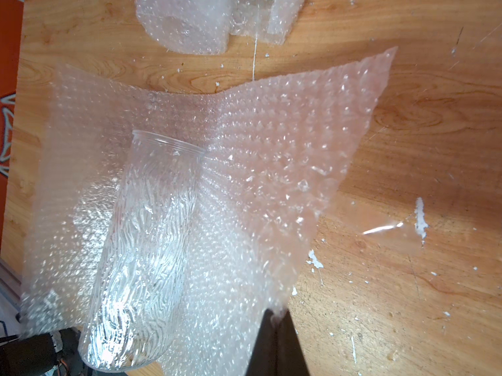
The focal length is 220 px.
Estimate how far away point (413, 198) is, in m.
0.171
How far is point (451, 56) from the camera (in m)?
0.161
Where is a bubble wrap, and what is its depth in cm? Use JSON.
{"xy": [190, 26], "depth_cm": 20.2}
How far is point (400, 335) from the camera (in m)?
0.174
